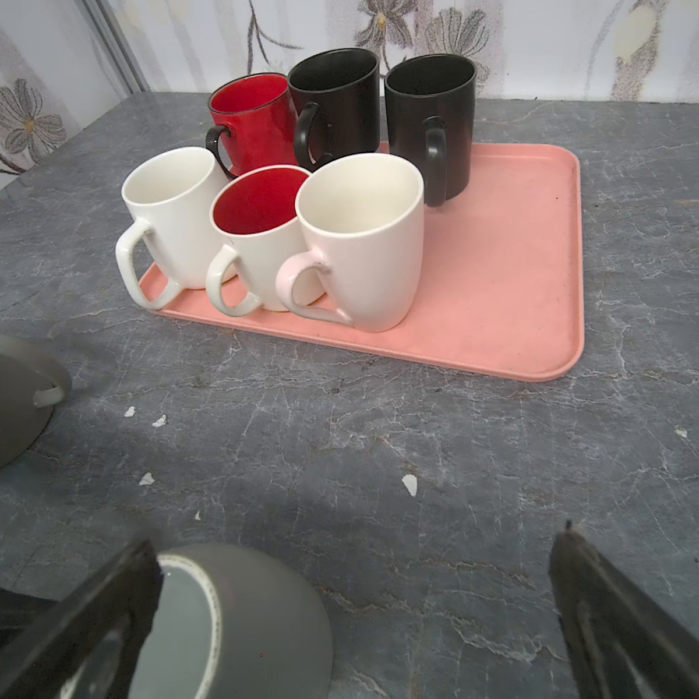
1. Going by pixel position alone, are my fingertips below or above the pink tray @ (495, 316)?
below
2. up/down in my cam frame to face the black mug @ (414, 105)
up
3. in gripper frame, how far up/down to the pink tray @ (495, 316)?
down 3.6 cm
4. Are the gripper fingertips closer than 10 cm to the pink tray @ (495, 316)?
no
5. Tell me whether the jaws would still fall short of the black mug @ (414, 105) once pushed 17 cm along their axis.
yes
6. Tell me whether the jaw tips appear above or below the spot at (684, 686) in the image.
above
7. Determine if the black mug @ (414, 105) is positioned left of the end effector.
no
